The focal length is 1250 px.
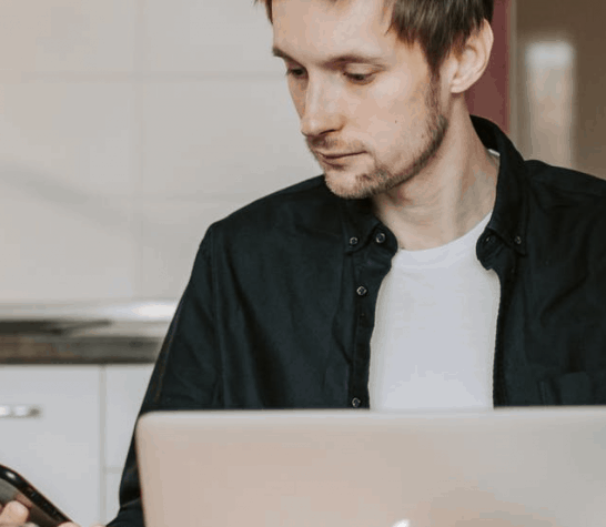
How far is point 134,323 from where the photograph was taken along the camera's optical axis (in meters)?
2.82

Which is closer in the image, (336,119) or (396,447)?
(396,447)

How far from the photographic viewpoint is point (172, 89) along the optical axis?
9.55ft

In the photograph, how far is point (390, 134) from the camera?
58.0 inches

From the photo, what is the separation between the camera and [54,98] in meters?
2.93

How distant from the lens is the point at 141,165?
2.91 metres

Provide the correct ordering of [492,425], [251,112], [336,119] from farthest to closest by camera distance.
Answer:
1. [251,112]
2. [336,119]
3. [492,425]

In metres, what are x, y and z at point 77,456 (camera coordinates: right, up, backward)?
(-0.41, -0.35, -2.29)

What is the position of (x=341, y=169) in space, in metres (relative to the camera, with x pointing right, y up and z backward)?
(0.05, 0.11, -1.48)

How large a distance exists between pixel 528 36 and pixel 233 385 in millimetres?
2321

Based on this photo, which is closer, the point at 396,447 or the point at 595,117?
the point at 396,447

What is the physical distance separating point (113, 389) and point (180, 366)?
773 millimetres

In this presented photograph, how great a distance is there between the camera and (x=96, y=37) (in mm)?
2930

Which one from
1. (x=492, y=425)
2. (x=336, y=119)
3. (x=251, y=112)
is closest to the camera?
(x=492, y=425)

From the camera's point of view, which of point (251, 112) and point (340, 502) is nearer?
point (340, 502)

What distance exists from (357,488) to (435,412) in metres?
0.07

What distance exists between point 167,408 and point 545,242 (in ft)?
1.70

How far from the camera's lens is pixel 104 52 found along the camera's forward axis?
2.92m

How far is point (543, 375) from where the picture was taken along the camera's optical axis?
1.49 m

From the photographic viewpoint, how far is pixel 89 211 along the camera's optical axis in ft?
9.59

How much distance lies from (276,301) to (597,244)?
0.42m

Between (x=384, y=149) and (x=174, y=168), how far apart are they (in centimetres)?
149

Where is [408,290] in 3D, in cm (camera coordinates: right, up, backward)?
(13, -3, -155)
